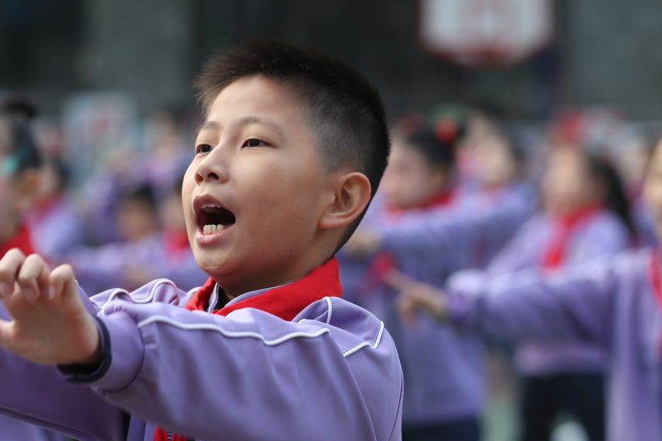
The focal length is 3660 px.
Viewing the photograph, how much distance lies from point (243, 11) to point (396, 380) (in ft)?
100

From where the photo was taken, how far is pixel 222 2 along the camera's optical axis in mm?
35583

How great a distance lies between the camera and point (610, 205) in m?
15.4

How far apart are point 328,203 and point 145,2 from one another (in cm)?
3012

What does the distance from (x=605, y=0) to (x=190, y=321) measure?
28322 mm

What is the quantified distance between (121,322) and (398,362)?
0.82 m

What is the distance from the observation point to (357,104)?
5188 mm

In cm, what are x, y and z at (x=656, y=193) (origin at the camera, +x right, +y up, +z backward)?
(80, 7, -905)

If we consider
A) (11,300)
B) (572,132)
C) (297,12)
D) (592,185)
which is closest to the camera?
(11,300)

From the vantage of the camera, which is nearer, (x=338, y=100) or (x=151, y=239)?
(x=338, y=100)

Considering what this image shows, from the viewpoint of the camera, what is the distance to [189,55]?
35.2m

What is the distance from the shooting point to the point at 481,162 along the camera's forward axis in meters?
18.7

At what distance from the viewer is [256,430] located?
4.47m

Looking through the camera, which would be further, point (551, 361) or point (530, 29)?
point (530, 29)

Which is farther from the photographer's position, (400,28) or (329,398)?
(400,28)

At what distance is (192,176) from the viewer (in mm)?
4899

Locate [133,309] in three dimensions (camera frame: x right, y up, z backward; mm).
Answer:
(-237, -107, -4392)

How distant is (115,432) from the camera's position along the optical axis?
17.7 feet

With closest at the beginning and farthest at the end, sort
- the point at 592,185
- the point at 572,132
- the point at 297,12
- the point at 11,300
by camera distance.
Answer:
the point at 11,300
the point at 592,185
the point at 572,132
the point at 297,12

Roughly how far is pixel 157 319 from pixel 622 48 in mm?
28358

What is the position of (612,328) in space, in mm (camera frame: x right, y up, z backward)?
(696, -266, -9073)

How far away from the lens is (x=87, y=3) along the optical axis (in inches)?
1443

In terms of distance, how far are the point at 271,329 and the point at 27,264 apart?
2.17 ft
